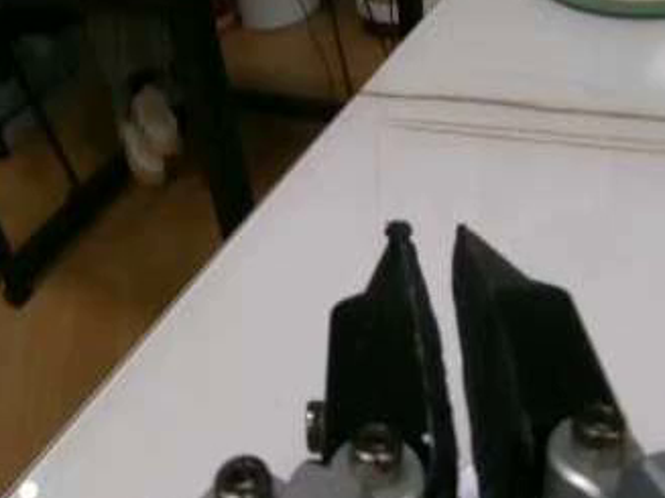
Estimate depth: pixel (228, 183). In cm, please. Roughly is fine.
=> Measured from the camera, pixel (228, 183) is 110cm away.
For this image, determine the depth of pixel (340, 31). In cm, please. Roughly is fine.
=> The distance between the camera and pixel (340, 31) comes out to 249cm.
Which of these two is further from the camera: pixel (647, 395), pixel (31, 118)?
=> Checking pixel (647, 395) against pixel (31, 118), the farther from the camera turns out to be pixel (31, 118).
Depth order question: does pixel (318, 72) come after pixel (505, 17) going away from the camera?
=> yes
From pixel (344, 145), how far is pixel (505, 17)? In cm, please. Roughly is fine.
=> The 3D distance between pixel (344, 145) and pixel (505, 17) comes to 18cm.
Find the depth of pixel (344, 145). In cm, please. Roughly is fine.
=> The range from the camera to pixel (344, 145) is 46cm.
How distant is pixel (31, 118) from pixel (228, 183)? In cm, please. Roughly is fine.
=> The Euclidean distance from pixel (228, 183) to pixel (31, 118) measures 169cm.
